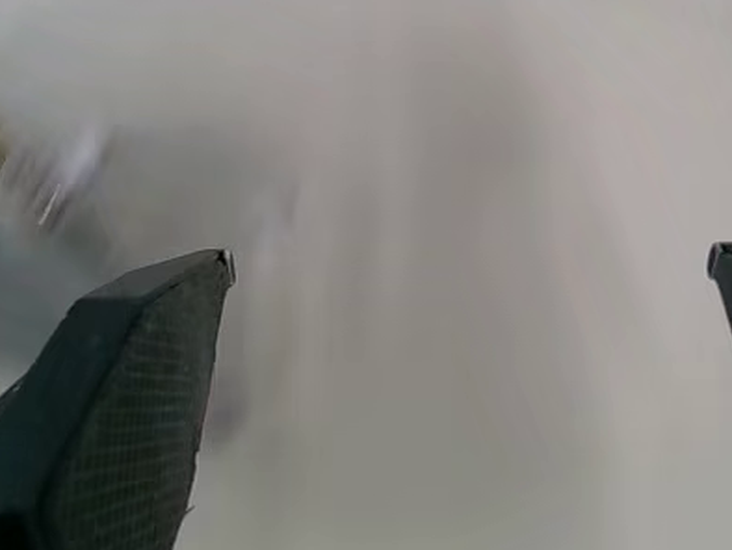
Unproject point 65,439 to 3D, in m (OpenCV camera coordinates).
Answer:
(-0.024, 0.013, 0.063)

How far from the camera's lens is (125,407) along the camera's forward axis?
0.072 metres

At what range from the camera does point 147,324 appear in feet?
0.253

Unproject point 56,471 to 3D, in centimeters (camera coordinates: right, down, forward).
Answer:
(-2.4, 1.5, 6.2)

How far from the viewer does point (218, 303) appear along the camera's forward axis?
0.349 feet

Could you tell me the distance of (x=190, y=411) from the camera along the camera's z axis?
9.2cm

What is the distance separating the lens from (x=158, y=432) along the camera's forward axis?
0.080m

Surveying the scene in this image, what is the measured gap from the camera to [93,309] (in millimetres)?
78

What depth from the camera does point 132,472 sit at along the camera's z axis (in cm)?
7.4

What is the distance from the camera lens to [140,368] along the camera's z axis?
0.247ft

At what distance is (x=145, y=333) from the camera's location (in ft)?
0.251
